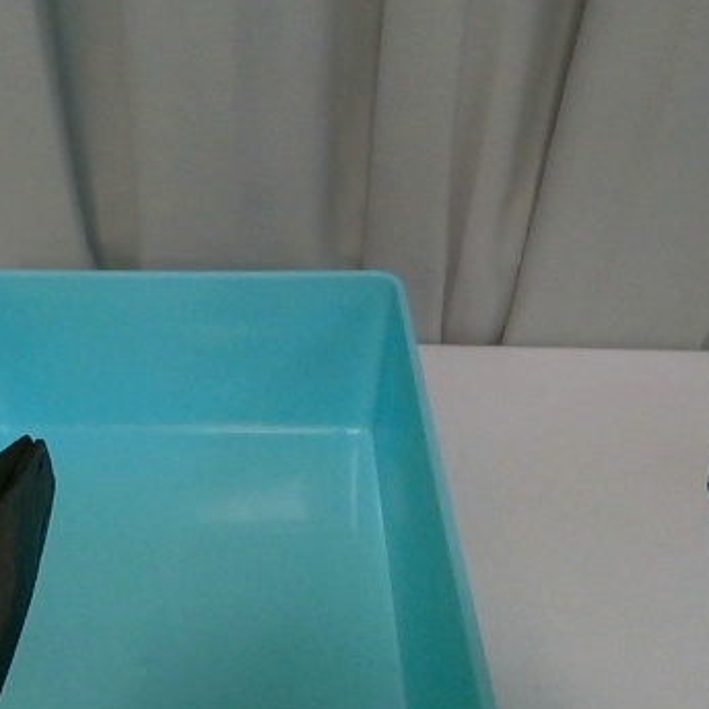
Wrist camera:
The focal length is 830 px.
Looking down from my wrist, is the turquoise bin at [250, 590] off to my left? Yes or no?
=> yes
In its own camera frame, must the tool tip rise or drop to point straight at the turquoise bin?
=> It has to go down to point at the turquoise bin.
Along the gripper's pointing direction, how far is the fingertip plane from the turquoise bin?
=> 176 millimetres ahead.
